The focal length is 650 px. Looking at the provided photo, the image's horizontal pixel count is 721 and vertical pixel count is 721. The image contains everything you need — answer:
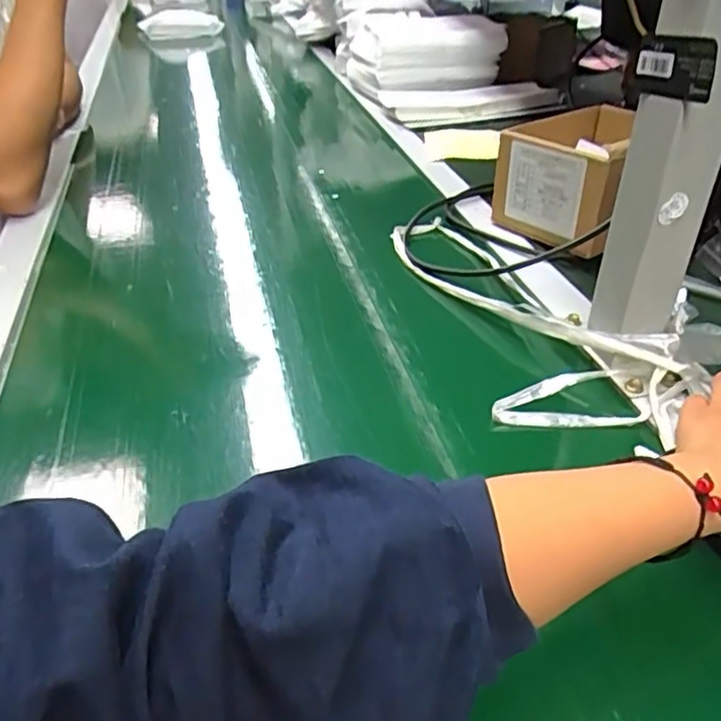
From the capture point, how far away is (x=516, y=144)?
58.1 centimetres

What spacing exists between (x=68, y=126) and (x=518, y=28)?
26.49 inches

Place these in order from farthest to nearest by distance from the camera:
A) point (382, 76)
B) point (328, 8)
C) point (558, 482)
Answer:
point (328, 8), point (382, 76), point (558, 482)

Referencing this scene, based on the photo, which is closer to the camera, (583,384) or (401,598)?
(401,598)

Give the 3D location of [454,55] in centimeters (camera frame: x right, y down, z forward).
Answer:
(13.8, -44.6, 96.1)

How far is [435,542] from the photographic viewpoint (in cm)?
17.9

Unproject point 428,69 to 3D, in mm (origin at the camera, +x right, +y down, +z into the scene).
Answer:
(100, -423, 956)

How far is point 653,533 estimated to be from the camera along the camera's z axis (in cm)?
24.7

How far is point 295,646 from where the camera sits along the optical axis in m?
0.167

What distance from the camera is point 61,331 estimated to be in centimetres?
79.2

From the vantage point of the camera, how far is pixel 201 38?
1489mm

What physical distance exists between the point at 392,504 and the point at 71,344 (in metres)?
0.713

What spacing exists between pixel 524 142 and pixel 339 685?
513mm

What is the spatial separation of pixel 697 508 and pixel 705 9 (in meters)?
0.240

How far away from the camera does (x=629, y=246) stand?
0.401 m

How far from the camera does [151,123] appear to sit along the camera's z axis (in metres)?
1.668

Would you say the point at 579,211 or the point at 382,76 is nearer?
the point at 579,211

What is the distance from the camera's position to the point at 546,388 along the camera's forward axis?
41.8 centimetres

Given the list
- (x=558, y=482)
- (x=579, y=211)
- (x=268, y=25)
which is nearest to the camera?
(x=558, y=482)

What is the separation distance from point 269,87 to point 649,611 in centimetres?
147.2

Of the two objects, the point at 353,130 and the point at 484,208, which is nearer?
the point at 484,208

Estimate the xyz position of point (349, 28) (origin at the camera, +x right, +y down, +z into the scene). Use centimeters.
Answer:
(-1.9, -55.6, 110.4)

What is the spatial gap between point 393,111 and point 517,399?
639 millimetres
